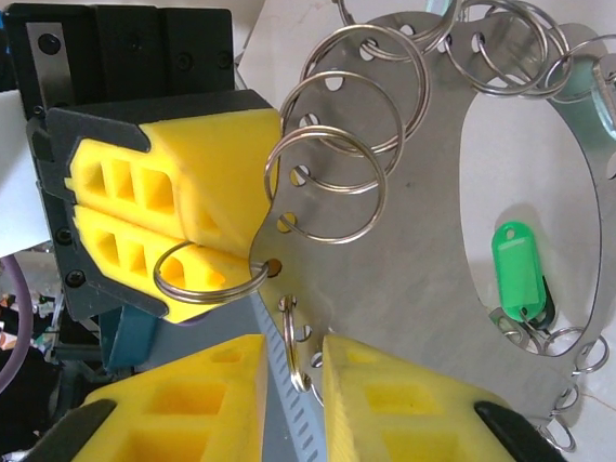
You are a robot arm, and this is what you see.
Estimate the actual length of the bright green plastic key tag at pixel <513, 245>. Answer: 4.7 centimetres
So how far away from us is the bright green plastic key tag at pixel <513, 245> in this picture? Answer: 20.2 centimetres
